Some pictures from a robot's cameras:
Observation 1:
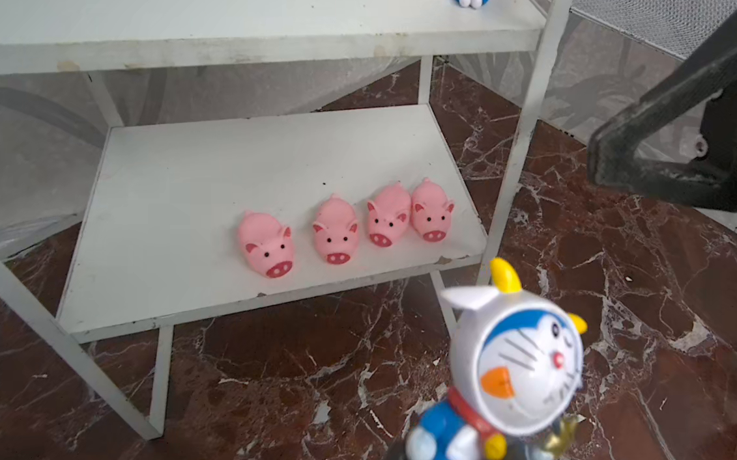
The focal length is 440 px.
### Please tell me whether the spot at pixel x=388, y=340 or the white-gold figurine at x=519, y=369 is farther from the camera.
the spot at pixel x=388, y=340

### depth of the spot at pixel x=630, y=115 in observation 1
112 millimeters

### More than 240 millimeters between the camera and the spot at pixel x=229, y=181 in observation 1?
yes

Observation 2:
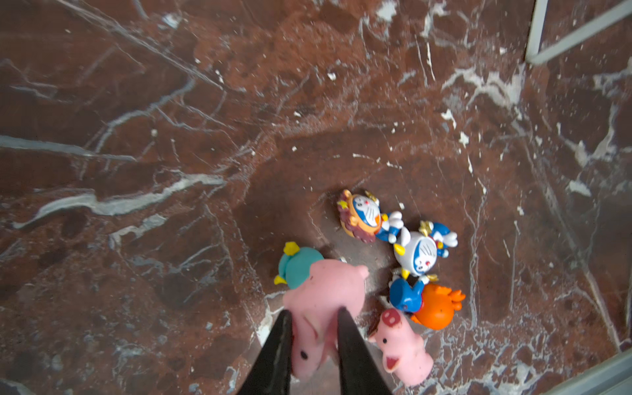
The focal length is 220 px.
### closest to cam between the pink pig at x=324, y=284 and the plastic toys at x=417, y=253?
the pink pig

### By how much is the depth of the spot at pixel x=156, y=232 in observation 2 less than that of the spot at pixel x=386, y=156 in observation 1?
261 millimeters

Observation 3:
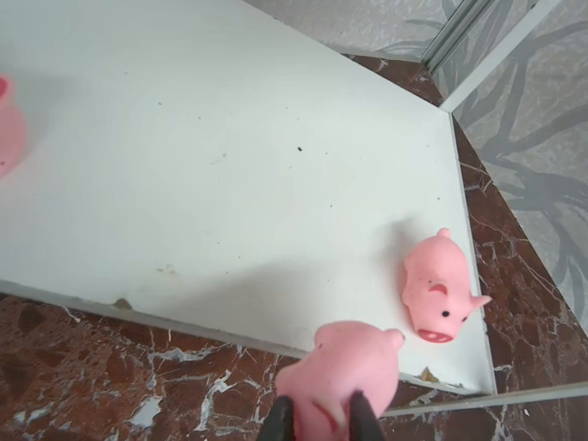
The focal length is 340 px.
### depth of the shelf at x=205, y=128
170 millimeters

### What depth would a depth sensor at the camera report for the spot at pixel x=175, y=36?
190 millimeters

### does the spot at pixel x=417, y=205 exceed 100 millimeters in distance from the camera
yes

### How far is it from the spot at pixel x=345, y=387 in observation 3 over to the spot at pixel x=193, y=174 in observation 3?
107 millimeters

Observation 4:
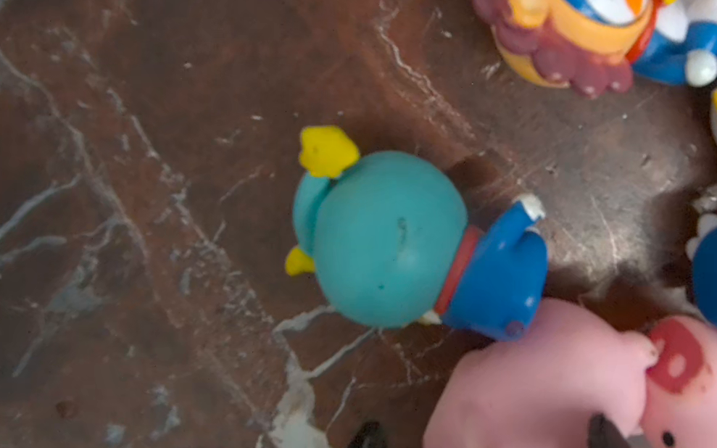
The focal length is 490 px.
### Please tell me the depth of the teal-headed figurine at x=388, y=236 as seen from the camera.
83 millimeters

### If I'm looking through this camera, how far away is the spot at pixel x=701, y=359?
80 millimeters

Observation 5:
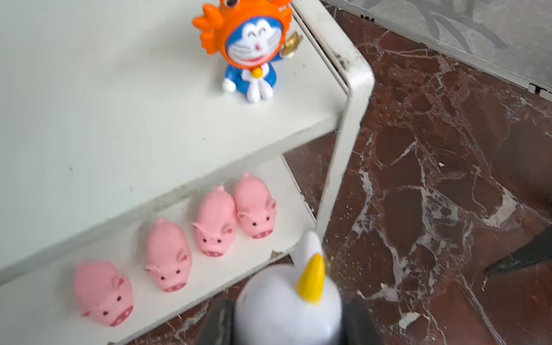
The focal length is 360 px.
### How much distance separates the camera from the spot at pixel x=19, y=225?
144 millimeters

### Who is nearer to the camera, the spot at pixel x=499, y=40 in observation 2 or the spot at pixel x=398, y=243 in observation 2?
the spot at pixel x=398, y=243 in observation 2

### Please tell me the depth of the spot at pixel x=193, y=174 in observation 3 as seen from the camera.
156 millimeters

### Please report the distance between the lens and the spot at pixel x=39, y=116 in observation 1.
556 millimeters

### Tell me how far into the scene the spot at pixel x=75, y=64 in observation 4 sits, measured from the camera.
112 millimeters

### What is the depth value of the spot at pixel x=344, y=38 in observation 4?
101 millimeters

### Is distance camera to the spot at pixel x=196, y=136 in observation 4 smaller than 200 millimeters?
yes

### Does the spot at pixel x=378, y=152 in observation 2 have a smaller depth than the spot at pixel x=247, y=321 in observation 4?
no

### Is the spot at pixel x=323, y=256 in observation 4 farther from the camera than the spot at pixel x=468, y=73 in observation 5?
no

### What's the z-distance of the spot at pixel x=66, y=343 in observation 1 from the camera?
311 millimeters

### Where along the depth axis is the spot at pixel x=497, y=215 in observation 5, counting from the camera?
492 millimeters

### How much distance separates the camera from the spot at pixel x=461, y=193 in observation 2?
193 millimeters

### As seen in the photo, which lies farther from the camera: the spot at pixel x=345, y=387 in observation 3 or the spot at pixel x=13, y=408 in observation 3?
the spot at pixel x=13, y=408 in observation 3

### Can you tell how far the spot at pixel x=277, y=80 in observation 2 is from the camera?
173 millimeters

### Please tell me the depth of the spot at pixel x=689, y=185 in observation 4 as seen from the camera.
95 millimeters

